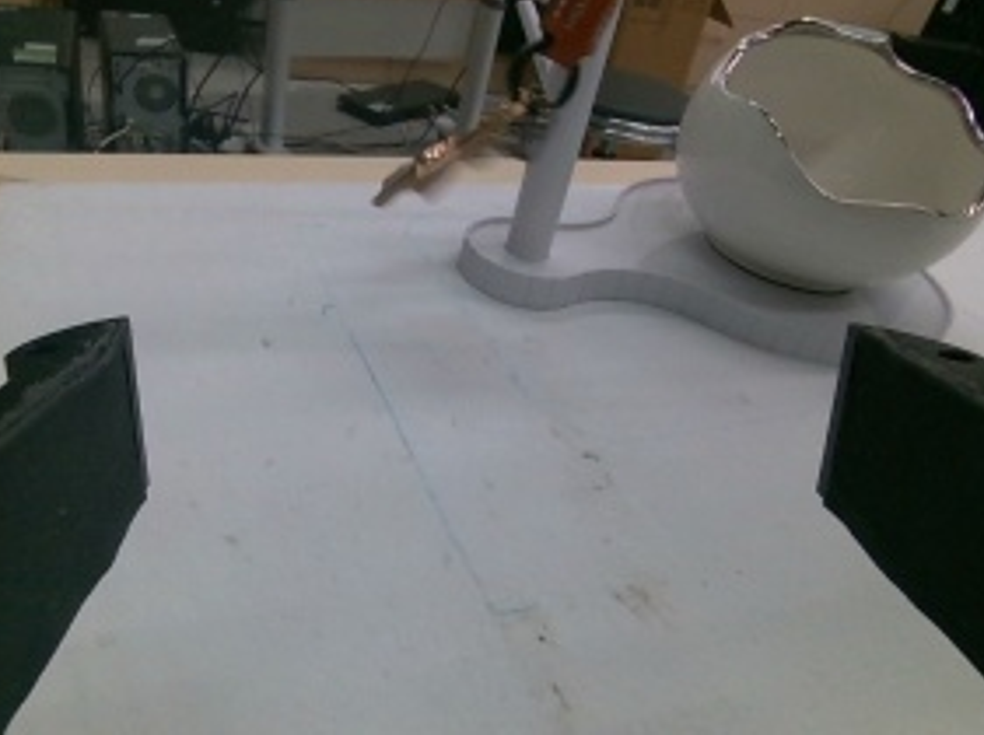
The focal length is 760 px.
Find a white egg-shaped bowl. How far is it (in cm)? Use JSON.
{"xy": [842, 166], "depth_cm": 39.5}
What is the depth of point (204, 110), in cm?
205.8
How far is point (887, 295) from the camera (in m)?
0.36
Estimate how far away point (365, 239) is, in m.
0.35
